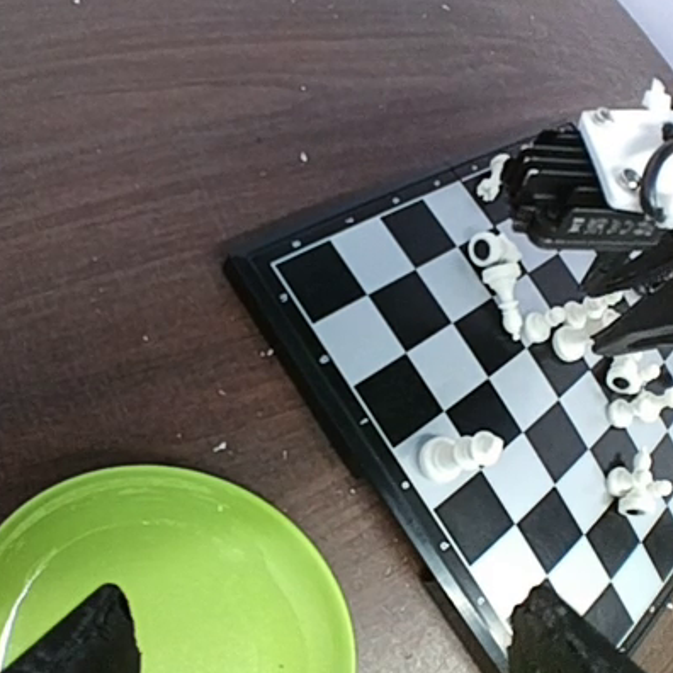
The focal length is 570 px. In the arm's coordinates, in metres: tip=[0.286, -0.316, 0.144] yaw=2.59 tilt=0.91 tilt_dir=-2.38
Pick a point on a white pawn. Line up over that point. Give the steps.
White pawn: at (446, 459)
Going straight down, the gripper lands at: (221, 592)
Gap right in the image: about 0.086 m
Gap up in the image: about 0.055 m
Image right, in the arm's axes = (cos(yaw), sin(yaw)) = (cos(2.59), sin(2.59)) = (-0.852, 0.524)
Image up, in the arm's axes = (-sin(yaw), cos(yaw)) = (-0.524, -0.852)
Move = gap right * image right + gap up * image up = 0.086 * (-0.852, 0.524) + 0.055 * (-0.524, -0.852) = (-0.102, -0.002) m
New position = tip + move = (0.286, -0.316) + (-0.102, -0.002) = (0.184, -0.318) m
Length of the move = sqrt((-0.102)^2 + (-0.002)^2) = 0.102 m
Lined up before the move (within 0.02 m)? 0.102 >= 0.02, so no
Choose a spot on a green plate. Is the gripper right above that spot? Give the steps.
Green plate: at (238, 604)
Going straight down, the gripper lands at: (221, 592)
Gap right in the image: about 0.007 m
Gap up in the image: about -0.004 m
Image right, in the arm's axes = (cos(yaw), sin(yaw)) = (cos(2.59), sin(2.59)) = (-0.852, 0.524)
Image up, in the arm's axes = (-sin(yaw), cos(yaw)) = (-0.524, -0.852)
Move = gap right * image right + gap up * image up = 0.007 * (-0.852, 0.524) + (-0.004) * (-0.524, -0.852) = (-0.004, 0.007) m
New position = tip + move = (0.286, -0.316) + (-0.004, 0.007) = (0.282, -0.309) m
Length of the move = sqrt((-0.004)^2 + 0.007^2) = 0.008 m
Lined up (within 0.02 m)? 0.008 < 0.02, so yes
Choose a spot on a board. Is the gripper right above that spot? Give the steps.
Board: at (374, 308)
Going straight down, the gripper lands at: (221, 592)
Gap right in the image: about 0.059 m
Gap up in the image: about 0.125 m
Image right, in the arm's axes = (cos(yaw), sin(yaw)) = (cos(2.59), sin(2.59)) = (-0.852, 0.524)
Image up, in the arm's axes = (-sin(yaw), cos(yaw)) = (-0.524, -0.852)
Move = gap right * image right + gap up * image up = 0.059 * (-0.852, 0.524) + 0.125 * (-0.524, -0.852) = (-0.116, -0.076) m
New position = tip + move = (0.286, -0.316) + (-0.116, -0.076) = (0.170, -0.392) m
Length of the move = sqrt((-0.116)^2 + (-0.076)^2) = 0.139 m
Lined up (within 0.02 m)? 0.139 >= 0.02, so no
